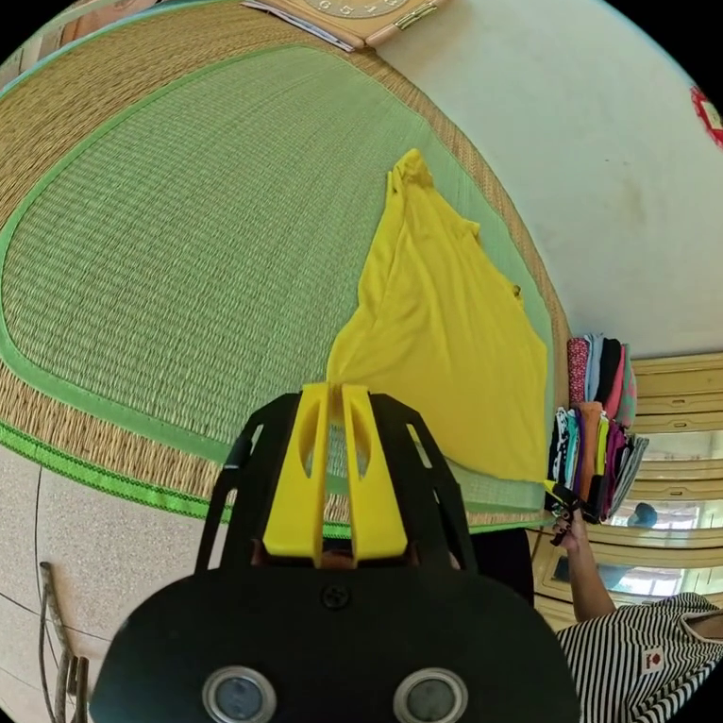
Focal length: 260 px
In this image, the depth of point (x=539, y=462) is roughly 24 inches.
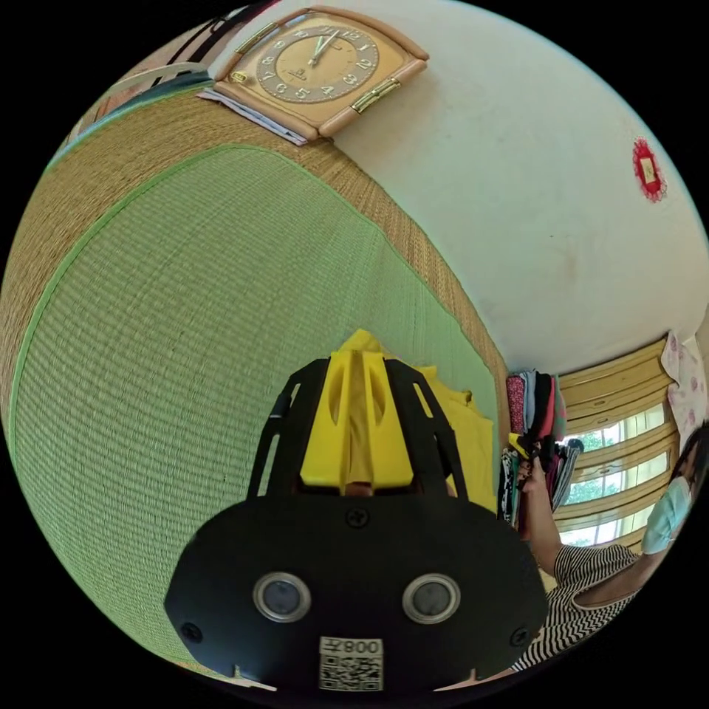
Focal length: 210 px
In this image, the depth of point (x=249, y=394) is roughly 7 inches.
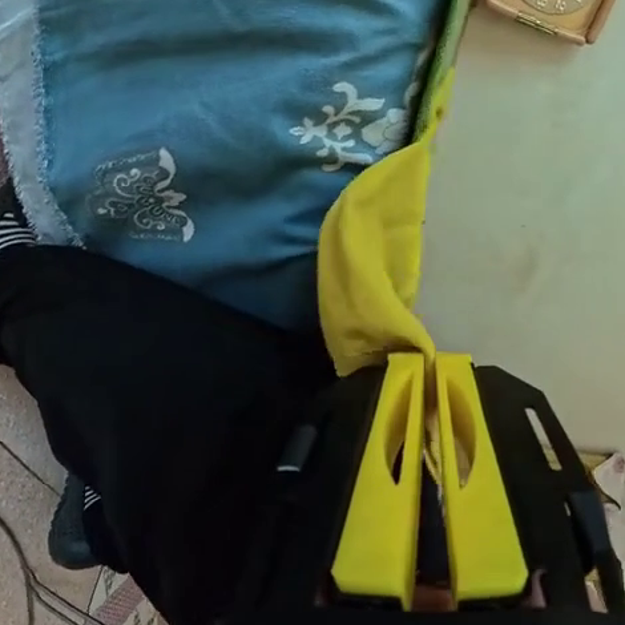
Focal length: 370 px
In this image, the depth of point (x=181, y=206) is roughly 11 inches.
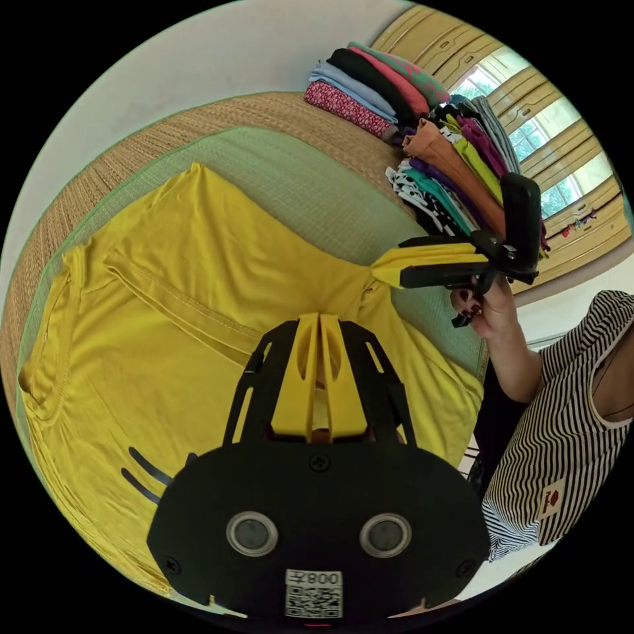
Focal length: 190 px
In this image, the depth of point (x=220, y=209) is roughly 7 inches.
